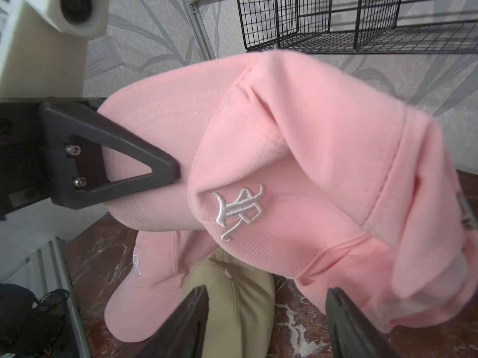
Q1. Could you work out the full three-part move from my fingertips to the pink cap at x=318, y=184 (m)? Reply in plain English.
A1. The pink cap at x=318, y=184 is 0.02 meters to the right, 0.05 meters up and 0.02 meters forward.

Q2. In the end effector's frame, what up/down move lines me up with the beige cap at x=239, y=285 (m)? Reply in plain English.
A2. The up/down offset of the beige cap at x=239, y=285 from the tool axis, in the tool frame, is 0.18 meters down.

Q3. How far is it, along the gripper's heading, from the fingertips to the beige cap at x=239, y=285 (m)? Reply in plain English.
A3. 0.14 meters ahead.

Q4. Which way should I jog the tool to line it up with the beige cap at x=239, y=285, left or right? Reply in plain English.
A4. Left.

